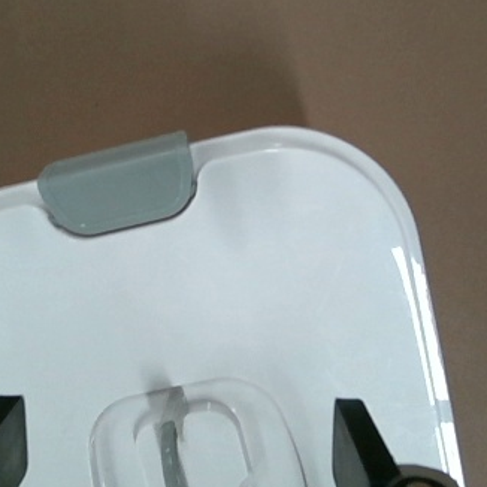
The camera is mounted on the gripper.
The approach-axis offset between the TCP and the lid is 89 mm.
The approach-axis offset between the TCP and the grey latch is 78 mm.
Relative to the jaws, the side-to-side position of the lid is 6 mm to the left.
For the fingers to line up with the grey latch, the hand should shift 21 mm to the left.
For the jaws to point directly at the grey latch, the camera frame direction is up.
